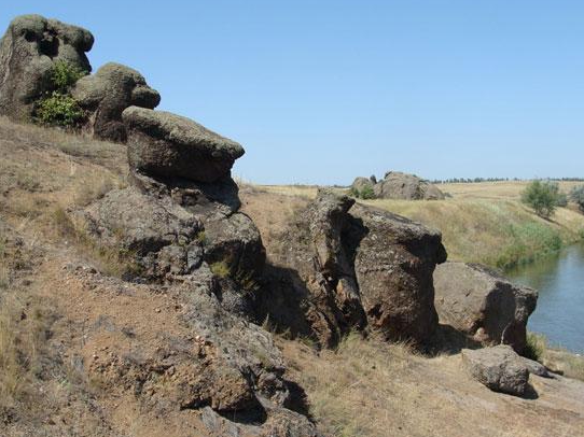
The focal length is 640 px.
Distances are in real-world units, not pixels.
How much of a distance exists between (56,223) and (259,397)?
13.0 ft

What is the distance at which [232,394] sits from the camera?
6.52 meters

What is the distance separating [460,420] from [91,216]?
6428 millimetres

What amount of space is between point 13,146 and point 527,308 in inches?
481

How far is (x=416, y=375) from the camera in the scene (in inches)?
458

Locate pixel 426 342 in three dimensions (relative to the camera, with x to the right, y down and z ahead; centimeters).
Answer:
(287, 266, 1372)

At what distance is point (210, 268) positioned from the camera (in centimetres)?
933

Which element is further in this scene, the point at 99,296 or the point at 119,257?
the point at 119,257

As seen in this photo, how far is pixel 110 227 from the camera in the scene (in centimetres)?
904

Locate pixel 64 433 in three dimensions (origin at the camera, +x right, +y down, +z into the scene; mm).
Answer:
(-1916, 1807, 5374)

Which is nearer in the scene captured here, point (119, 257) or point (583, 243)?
point (119, 257)

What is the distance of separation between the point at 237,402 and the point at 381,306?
6.91m

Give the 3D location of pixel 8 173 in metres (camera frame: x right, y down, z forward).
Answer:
(-4.48, -0.71, 10.03)

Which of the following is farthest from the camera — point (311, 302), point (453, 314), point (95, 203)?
point (453, 314)

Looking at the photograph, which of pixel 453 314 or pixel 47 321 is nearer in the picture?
pixel 47 321

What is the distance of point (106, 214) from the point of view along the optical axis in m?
9.27

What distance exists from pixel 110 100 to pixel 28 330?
11.9 meters

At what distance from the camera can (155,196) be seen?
34.8 ft

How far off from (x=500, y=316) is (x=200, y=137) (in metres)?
8.77

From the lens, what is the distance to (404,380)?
11.1m

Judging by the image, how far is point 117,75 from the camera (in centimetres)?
1734

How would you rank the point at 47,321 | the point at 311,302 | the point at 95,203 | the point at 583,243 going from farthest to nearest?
the point at 583,243
the point at 311,302
the point at 95,203
the point at 47,321

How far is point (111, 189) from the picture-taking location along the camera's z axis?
10191 millimetres
